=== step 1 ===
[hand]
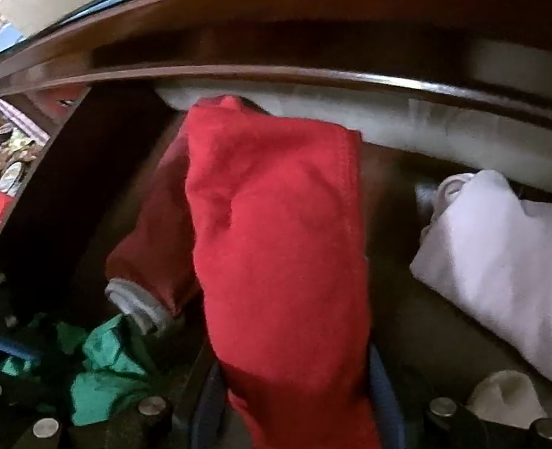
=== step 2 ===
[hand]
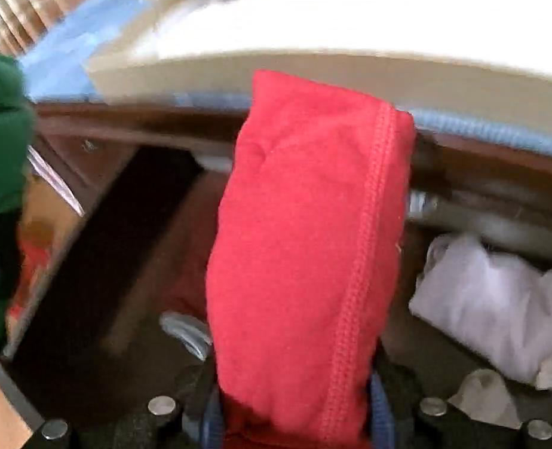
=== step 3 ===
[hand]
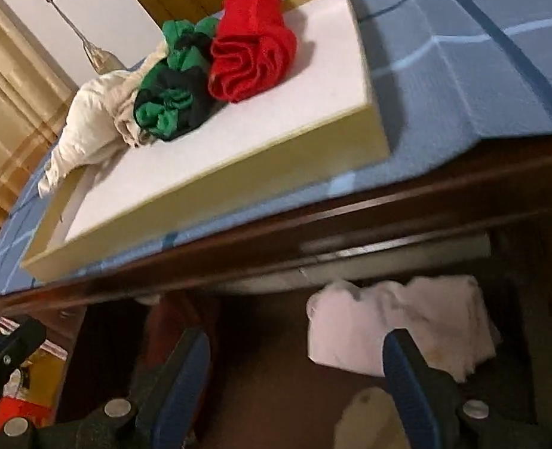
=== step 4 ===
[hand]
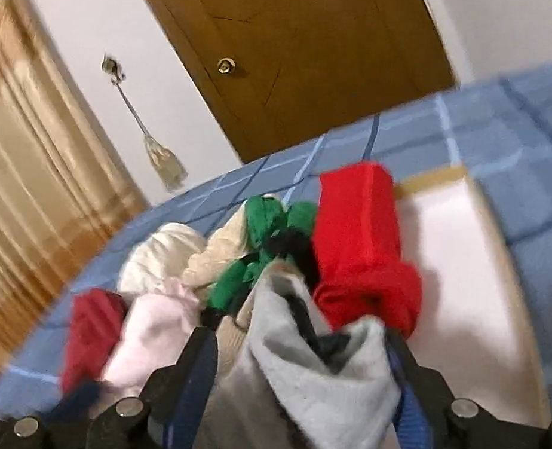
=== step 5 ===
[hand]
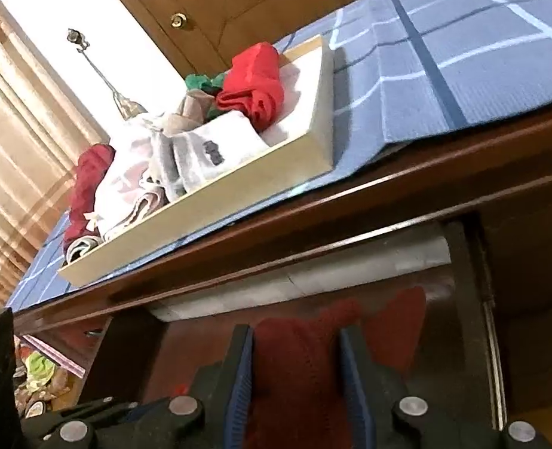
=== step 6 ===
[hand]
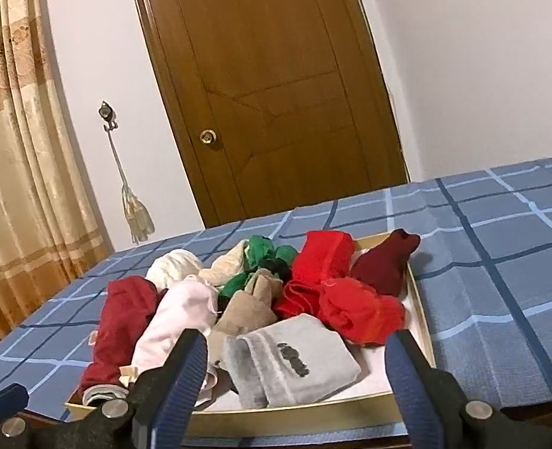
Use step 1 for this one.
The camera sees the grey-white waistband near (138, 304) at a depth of 188 mm.
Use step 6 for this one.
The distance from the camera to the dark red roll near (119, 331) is 303 mm.
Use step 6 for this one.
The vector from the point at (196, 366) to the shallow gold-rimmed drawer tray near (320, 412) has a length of 130 mm.
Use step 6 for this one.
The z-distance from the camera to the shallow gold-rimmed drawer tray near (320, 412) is 202 mm.
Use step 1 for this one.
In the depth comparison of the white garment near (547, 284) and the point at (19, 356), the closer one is the white garment near (547, 284).
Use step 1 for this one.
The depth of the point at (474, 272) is 147 mm.
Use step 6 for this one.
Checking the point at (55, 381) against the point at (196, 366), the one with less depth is the point at (196, 366).
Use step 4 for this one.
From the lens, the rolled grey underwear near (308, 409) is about 94 mm away.
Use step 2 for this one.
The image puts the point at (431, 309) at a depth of 229 mm.
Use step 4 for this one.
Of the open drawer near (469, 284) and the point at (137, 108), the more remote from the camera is the point at (137, 108).
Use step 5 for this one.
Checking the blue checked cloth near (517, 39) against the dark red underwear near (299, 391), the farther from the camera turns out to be the blue checked cloth.
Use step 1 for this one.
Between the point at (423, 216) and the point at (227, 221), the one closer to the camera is the point at (227, 221).
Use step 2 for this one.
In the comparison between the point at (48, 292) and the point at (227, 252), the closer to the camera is the point at (227, 252).
